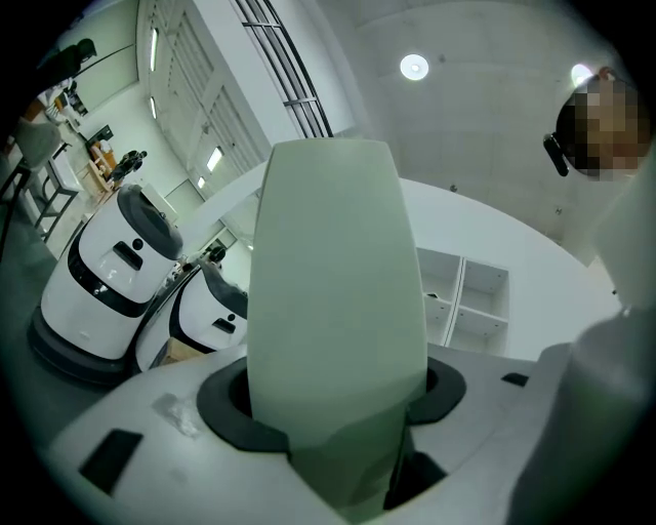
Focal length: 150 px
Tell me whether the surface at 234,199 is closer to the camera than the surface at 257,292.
No.

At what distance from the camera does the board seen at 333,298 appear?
Close to 6.4 cm.

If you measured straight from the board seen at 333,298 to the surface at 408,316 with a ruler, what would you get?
They're about 3.4 cm apart.

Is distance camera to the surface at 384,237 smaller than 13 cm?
Yes.

